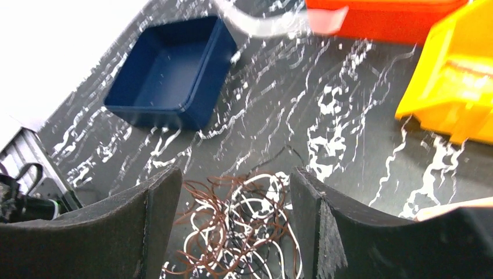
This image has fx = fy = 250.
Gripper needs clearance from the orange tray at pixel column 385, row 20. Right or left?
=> left
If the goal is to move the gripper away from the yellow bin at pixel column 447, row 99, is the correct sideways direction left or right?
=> left
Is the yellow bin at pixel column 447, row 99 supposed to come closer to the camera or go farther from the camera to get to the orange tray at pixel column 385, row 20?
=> farther
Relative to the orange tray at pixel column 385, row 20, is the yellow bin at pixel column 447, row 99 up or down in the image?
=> down
